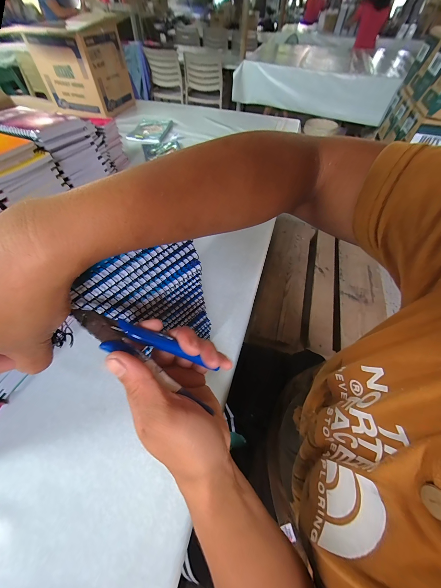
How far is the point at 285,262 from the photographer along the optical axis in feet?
4.50

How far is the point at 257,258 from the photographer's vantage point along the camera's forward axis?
0.52 m

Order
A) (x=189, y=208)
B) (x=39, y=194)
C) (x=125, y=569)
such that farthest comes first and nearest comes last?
(x=39, y=194)
(x=125, y=569)
(x=189, y=208)

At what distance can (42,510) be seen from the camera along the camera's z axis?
280mm

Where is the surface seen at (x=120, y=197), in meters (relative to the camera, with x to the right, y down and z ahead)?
(-0.050, -0.049, 0.109)

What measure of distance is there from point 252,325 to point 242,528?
3.214 feet

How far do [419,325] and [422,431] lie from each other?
80mm

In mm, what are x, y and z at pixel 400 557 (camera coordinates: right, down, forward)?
(120, 176, 146)

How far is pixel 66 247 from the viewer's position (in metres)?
0.10

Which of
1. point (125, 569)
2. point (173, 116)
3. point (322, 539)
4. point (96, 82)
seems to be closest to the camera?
point (322, 539)

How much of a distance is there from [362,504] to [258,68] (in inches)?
111.62

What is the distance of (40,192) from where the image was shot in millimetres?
311

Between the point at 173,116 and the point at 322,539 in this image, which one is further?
the point at 173,116

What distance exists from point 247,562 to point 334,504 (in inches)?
3.74

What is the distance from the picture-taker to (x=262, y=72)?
198.5cm

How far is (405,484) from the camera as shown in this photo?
0.504 feet

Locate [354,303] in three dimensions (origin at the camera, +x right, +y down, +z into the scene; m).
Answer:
(0.740, 0.057, 1.196)

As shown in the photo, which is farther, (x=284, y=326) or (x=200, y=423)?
(x=284, y=326)

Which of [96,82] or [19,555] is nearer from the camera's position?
[19,555]

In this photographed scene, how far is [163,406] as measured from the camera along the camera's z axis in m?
0.14

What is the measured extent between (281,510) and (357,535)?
9.72 inches

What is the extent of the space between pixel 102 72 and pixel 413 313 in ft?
4.95

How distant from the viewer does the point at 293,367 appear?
52.3 cm
